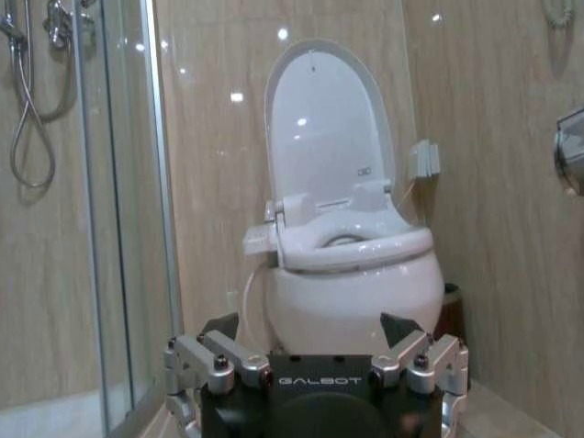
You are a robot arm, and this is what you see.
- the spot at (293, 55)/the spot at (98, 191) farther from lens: The spot at (293, 55).
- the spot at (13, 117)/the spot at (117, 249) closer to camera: The spot at (117, 249).
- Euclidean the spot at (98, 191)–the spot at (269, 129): 48.9 centimetres.
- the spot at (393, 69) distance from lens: 132.5 centimetres.
